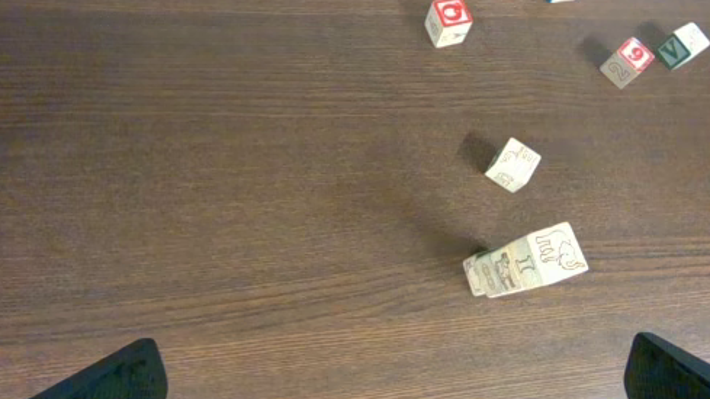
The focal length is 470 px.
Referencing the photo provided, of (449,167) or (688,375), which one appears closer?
(688,375)

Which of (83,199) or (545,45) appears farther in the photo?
(545,45)

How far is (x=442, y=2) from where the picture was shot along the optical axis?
1.377 ft

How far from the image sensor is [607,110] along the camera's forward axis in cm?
44.1

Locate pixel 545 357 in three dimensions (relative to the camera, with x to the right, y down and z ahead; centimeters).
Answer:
(15.3, 12.7, 36.6)

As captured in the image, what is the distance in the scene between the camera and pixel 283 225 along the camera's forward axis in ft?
1.24

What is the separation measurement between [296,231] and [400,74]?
0.563 feet

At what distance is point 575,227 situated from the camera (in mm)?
401

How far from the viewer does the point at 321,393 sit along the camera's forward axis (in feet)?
1.13

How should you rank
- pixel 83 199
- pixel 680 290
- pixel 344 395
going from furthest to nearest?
pixel 680 290 > pixel 83 199 > pixel 344 395

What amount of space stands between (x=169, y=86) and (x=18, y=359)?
0.22 meters

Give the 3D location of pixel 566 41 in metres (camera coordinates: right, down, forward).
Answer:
(0.216, -0.162, 0.460)

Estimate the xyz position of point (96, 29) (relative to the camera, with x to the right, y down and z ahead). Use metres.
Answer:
(-0.215, -0.142, 0.412)

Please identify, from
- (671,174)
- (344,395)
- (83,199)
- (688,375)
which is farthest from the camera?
(671,174)

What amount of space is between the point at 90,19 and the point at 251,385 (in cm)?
32.8

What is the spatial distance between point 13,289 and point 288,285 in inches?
7.31

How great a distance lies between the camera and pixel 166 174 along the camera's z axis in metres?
0.38

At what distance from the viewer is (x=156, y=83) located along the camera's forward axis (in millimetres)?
403

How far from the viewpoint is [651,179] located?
42.3 centimetres

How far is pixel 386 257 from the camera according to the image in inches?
14.86

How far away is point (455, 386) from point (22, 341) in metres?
0.30

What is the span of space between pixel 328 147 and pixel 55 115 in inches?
8.35

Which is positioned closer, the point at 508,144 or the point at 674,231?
the point at 508,144
